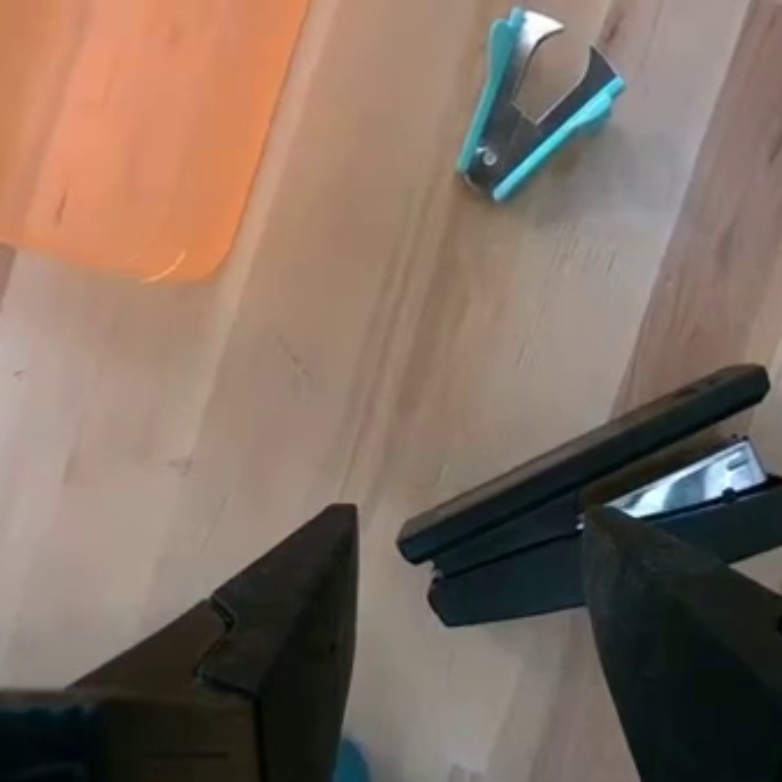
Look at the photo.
Operator: Give me the range from the camera to the black stapler.
Robot: 235 millimetres
Operator: Before grasping the black stapler, should you move the gripper right? True or false?
Robot: true
